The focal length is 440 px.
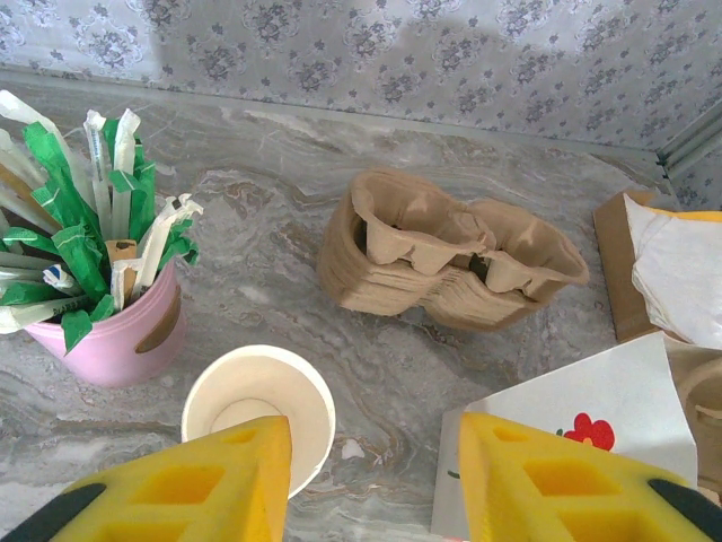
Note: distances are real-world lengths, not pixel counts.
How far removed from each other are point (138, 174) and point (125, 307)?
0.08m

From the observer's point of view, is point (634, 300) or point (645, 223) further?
point (645, 223)

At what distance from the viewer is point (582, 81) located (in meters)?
0.63

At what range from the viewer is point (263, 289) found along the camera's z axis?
1.504 ft

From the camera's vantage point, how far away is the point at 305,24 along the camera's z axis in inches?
19.74

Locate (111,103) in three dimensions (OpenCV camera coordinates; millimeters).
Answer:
(-296, -195, 507)

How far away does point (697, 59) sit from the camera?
61.7 centimetres

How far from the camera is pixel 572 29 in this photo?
0.55m

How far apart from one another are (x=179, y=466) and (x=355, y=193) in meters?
0.28

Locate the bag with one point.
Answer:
[564, 395]

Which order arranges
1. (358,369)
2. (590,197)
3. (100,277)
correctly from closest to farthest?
(100,277)
(358,369)
(590,197)

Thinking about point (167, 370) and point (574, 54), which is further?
point (574, 54)

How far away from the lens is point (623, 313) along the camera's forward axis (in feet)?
1.81

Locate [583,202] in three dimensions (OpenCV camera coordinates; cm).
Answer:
(32.4, -10.3, 65.6)

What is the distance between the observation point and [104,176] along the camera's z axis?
0.27 metres

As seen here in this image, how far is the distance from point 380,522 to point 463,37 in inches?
21.43

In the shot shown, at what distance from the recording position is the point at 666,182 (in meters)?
0.75

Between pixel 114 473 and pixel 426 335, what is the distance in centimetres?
43.4
